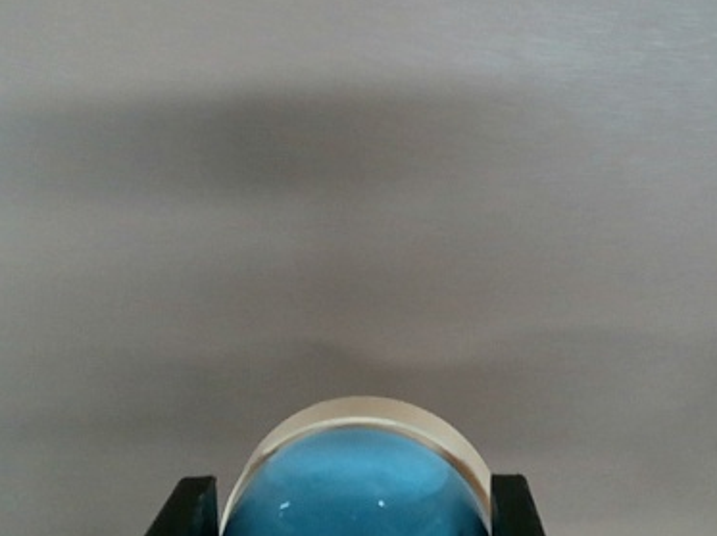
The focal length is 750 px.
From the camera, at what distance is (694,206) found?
21.0cm

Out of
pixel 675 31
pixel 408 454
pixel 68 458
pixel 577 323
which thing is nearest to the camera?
pixel 408 454

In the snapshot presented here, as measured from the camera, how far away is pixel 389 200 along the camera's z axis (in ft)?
0.72

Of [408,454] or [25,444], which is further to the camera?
[25,444]

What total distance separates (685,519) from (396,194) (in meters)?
0.14

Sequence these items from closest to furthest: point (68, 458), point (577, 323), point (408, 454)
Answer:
point (408, 454)
point (577, 323)
point (68, 458)

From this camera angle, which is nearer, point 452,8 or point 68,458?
point 452,8

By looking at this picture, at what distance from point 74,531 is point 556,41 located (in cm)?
22.3

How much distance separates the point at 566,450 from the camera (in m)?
0.23

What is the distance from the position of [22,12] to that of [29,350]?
0.347 ft

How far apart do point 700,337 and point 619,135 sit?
0.216ft

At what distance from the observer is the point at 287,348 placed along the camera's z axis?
9.28 inches

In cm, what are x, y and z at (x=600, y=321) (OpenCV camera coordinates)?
(7.3, 1.6, 22.1)

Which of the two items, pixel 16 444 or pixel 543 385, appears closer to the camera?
pixel 543 385

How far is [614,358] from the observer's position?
0.732ft

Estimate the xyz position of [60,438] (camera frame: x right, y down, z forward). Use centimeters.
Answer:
(-9.8, 5.6, 25.3)

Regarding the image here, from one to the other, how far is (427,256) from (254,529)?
0.10 metres

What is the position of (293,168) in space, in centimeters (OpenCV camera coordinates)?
(-1.9, -3.0, 22.2)

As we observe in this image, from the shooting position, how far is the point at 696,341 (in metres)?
0.22

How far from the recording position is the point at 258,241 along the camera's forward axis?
229mm

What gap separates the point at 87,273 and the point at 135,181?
34mm

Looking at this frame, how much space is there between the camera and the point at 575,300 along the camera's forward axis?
0.22 metres

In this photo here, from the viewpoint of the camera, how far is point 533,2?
0.20 metres
